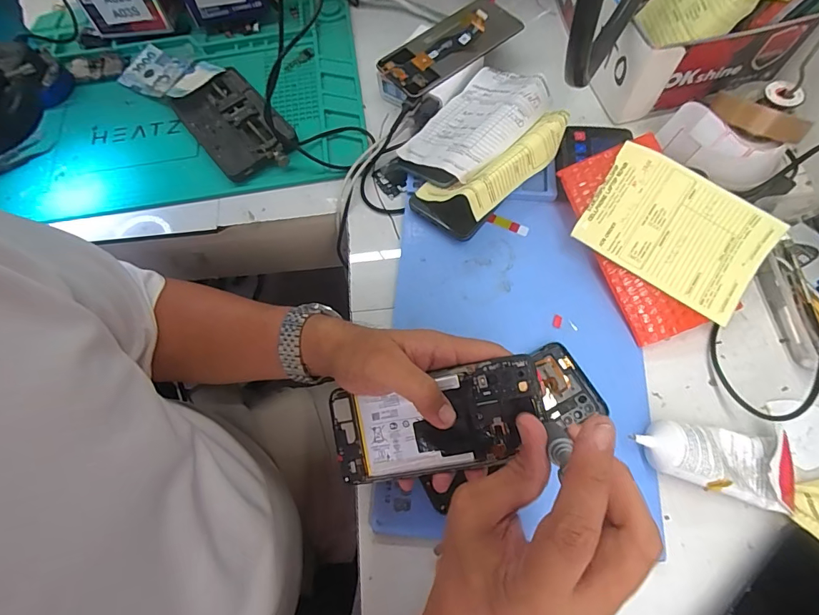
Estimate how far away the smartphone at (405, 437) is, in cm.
31.7
